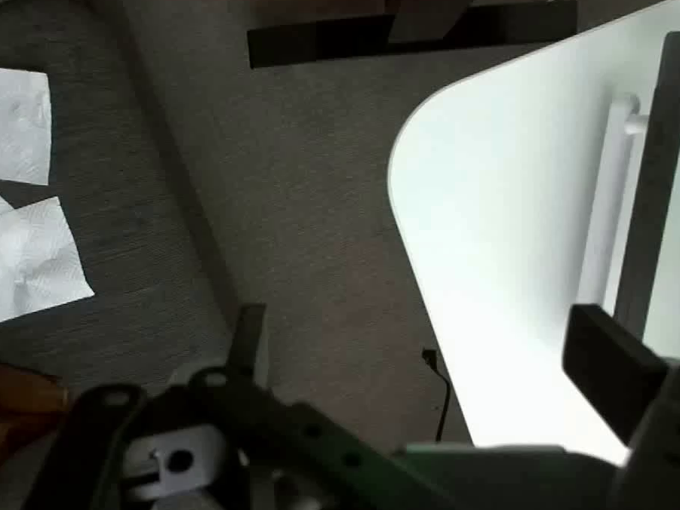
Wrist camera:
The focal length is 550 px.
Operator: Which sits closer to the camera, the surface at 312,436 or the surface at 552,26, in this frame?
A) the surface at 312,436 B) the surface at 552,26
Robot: A)
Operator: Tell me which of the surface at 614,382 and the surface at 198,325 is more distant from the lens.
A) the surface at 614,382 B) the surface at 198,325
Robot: B)
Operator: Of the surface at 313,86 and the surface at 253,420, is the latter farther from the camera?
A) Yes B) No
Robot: B)
